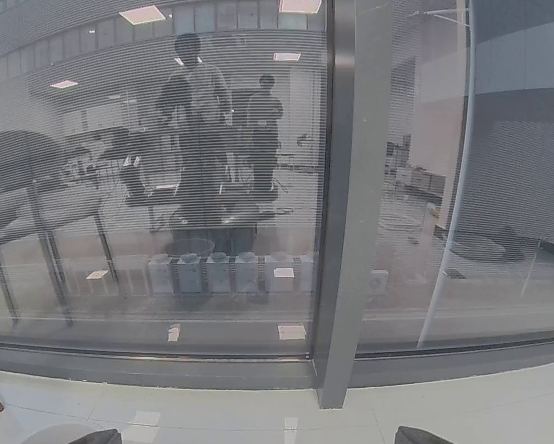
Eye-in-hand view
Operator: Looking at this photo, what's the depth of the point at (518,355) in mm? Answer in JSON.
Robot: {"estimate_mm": 758}
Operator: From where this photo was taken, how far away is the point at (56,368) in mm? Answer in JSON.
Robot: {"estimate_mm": 684}
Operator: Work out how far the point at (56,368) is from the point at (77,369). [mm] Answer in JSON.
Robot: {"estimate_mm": 88}
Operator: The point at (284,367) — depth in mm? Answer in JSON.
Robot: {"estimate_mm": 728}
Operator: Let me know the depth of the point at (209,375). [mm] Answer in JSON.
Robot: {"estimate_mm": 715}
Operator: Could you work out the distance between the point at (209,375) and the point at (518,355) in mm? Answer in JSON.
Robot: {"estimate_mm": 1054}
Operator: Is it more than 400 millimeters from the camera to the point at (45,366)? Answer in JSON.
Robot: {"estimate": true}
